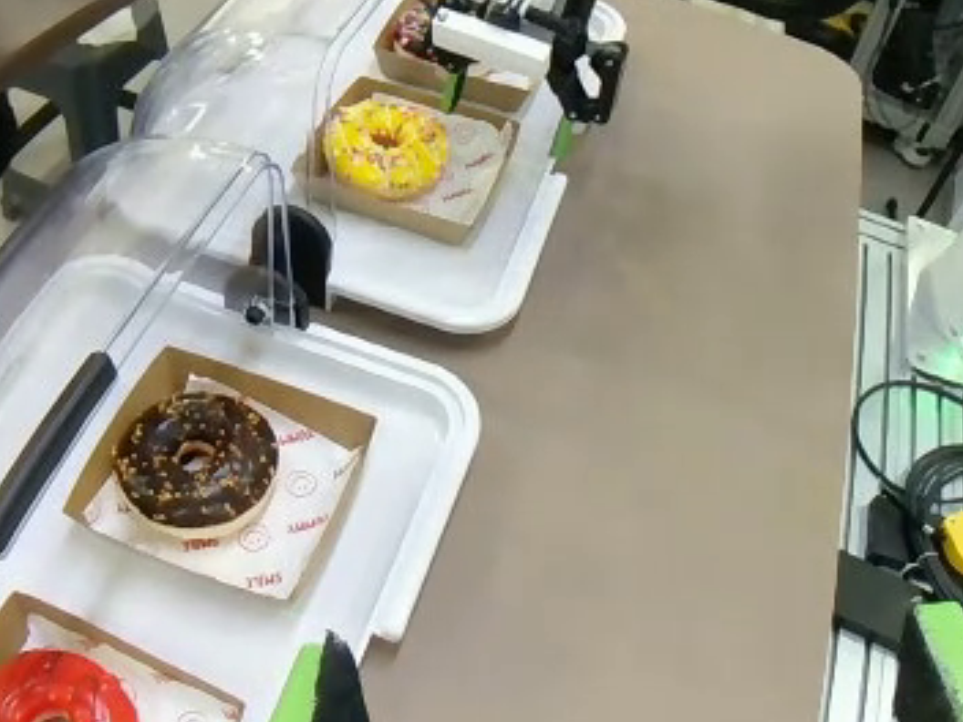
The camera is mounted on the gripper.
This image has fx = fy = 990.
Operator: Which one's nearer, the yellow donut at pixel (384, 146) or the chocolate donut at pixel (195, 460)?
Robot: chocolate donut
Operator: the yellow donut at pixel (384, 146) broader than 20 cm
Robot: No
